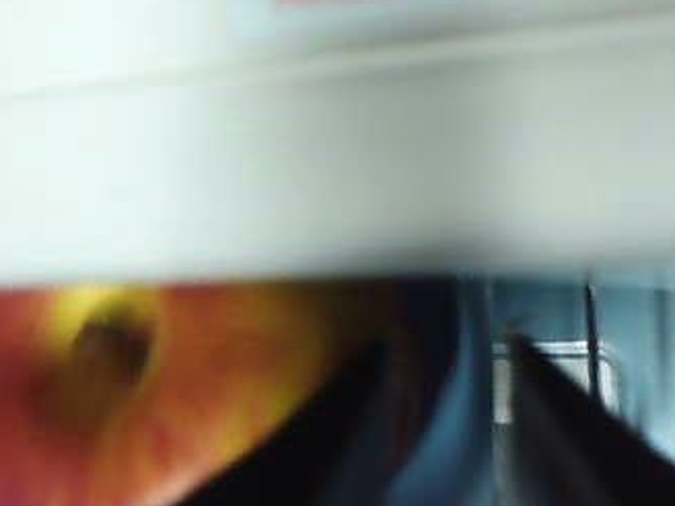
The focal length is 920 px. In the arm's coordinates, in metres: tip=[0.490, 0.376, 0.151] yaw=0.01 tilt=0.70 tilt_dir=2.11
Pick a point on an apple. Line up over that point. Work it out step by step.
Apple: pixel (73, 410)
Going straight down, the gripper lands at: (455, 361)
Offset right in the image ≈ -0.047 m
Offset up in the image ≈ -0.008 m
Image right, in the arm's axes = (cos(yaw), sin(yaw)) = (cos(0.01), sin(0.01)) = (1.000, 0.010)
Image up, in the arm's axes = (-sin(yaw), cos(yaw)) = (-0.010, 1.000)
Move = offset right × image right + offset up × image up = -0.047 × (1.000, 0.010) + (-0.008) × (-0.010, 1.000) = (-0.047, -0.008) m
Target = tip + move = (0.490, 0.376) + (-0.047, -0.008) = (0.443, 0.368) m
Length of the move = √((-0.047)² + (-0.008)²) = 0.048 m
Lined up before the move (within 0.02 m)? 0.048 ≥ 0.02, so no
